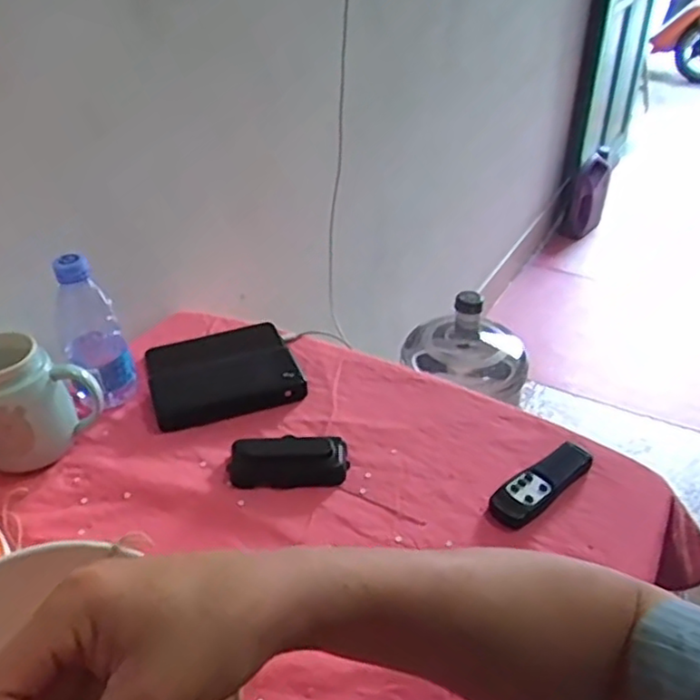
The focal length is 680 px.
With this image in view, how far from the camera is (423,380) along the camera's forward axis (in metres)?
0.76

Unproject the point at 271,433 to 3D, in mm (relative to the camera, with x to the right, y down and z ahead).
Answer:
(-78, 84, 681)

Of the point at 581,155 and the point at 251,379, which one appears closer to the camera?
the point at 251,379

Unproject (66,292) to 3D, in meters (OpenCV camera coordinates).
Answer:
(-0.273, -0.055, 0.657)

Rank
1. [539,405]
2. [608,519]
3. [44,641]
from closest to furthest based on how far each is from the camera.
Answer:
[44,641] → [608,519] → [539,405]

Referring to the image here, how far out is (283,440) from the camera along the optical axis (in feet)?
2.12

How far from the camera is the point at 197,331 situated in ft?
2.70

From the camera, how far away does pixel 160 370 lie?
2.411 ft

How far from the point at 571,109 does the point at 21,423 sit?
1.79 meters

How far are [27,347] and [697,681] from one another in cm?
57.5

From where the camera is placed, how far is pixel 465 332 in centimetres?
148.2

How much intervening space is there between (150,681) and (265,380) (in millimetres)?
476

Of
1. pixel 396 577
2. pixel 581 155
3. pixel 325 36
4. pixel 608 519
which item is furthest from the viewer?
pixel 581 155

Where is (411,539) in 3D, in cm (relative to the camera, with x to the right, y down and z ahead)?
(5.1, 16.0, 57.4)

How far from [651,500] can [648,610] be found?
0.24 metres

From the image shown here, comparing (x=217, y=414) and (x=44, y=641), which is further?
(x=217, y=414)

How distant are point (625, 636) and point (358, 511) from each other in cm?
25.1

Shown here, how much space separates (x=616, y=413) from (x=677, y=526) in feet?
4.56

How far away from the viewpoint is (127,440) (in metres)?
0.67

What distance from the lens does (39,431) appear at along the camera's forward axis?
2.056ft

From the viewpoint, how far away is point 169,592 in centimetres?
28.7

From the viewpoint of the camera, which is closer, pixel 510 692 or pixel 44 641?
pixel 44 641

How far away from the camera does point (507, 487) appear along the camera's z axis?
61.1cm
